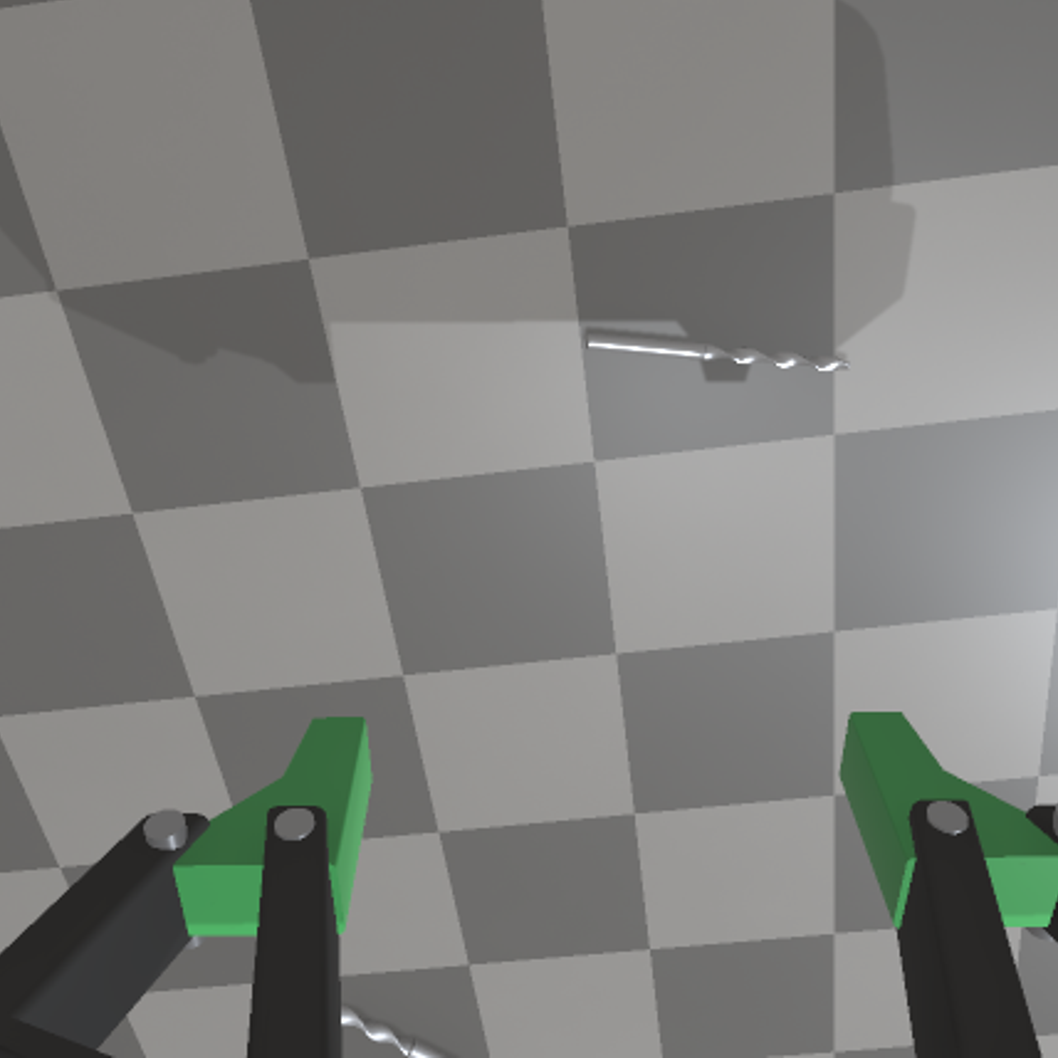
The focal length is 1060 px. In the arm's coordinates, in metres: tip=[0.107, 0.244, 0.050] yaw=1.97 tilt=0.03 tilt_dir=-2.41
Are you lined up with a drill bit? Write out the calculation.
Drill bit: pixel (708, 352)
Where the gripper would land: (584, 489)
Error right in the image ~ 0.023 m
Error up in the image ~ 0.031 m
Image right, in the arm's axes = (cos(yaw), sin(yaw)) = (cos(1.97), sin(1.97)) = (-0.389, 0.921)
Image up, in the arm's axes = (-sin(yaw), cos(yaw)) = (-0.921, -0.389)
Move = error right * image right + error up * image up = 0.023 * (-0.389, 0.921) + 0.031 * (-0.921, -0.389) = (-0.037, 0.009) m
Goal = tip + move = (0.107, 0.244) + (-0.037, 0.009) = (0.070, 0.253) m
Distance to move = sqrt((-0.037)**2 + 0.009**2) = 0.038 m
Lined up (within 0.02 m)? 0.038 >= 0.02, so no
